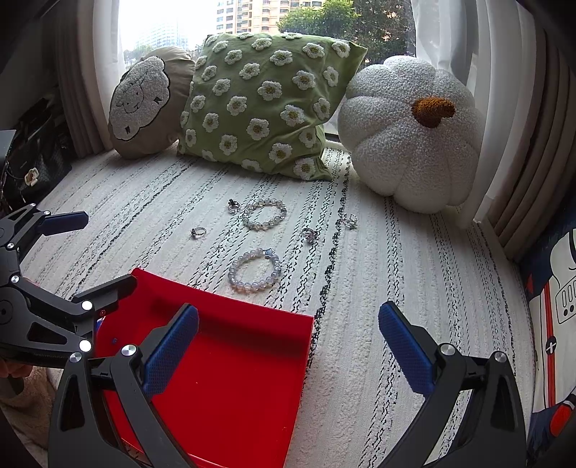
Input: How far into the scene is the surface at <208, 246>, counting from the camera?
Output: 314 millimeters
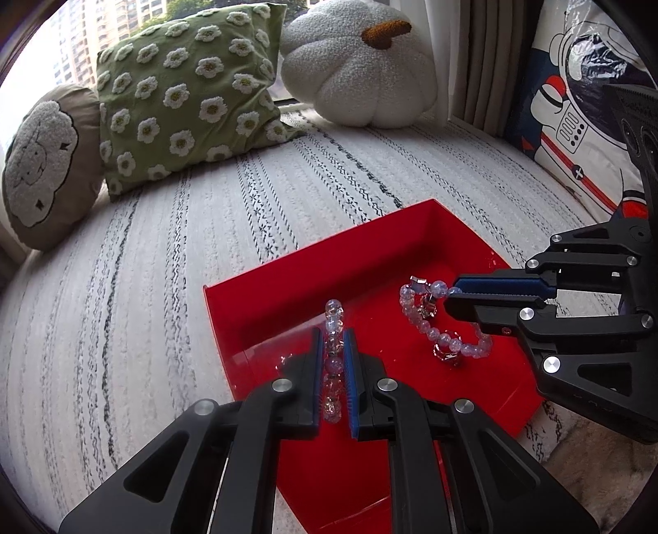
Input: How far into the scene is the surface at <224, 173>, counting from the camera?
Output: 353 millimeters
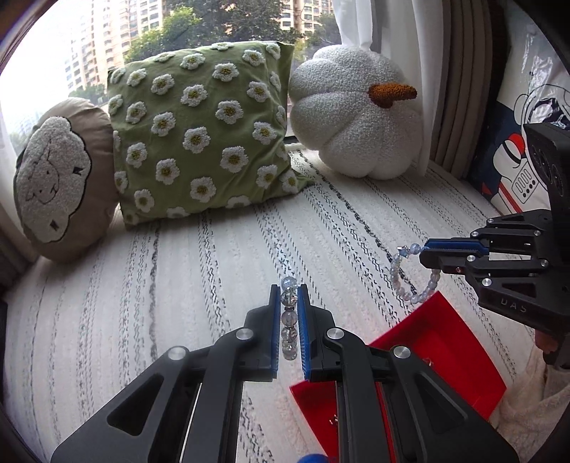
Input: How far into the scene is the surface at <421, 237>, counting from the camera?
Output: 343 millimeters
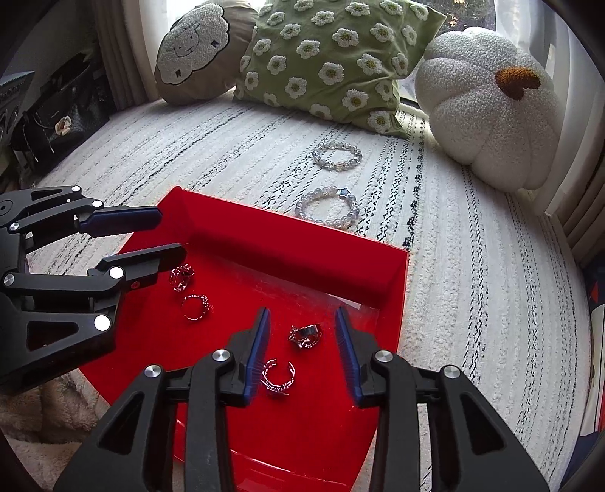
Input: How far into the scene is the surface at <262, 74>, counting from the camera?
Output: 376 millimeters
